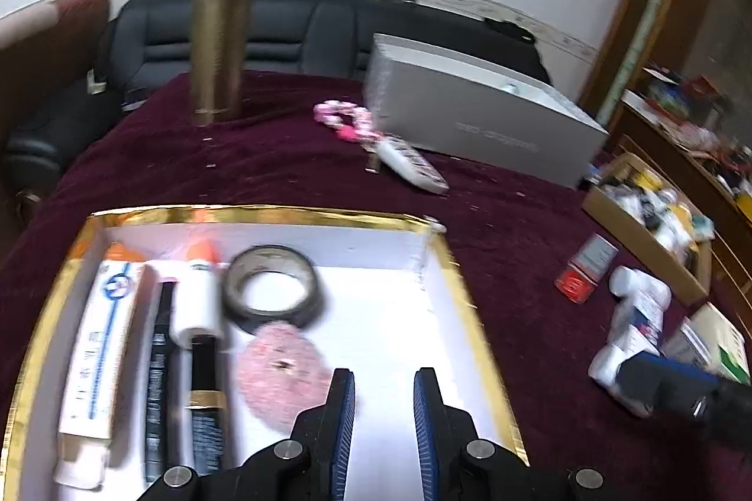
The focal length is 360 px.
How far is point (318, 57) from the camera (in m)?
1.07
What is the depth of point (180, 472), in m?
0.07
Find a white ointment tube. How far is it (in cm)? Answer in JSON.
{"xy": [100, 339], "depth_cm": 14.5}
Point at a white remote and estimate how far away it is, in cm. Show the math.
Location: (414, 164)
Edge pixels: (378, 139), (446, 193)
Size in pixels = √((446 − 378)² + (193 − 139)²) = 87 px
Actual size ≈ 8.3 cm
Depth = focal length × actual size ÷ size in pixels = 360 × 8.3 ÷ 87 = 34.3 cm
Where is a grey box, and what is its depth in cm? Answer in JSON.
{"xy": [473, 120], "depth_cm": 35.6}
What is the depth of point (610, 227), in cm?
38.2
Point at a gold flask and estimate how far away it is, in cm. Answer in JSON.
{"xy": [219, 49], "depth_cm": 28.5}
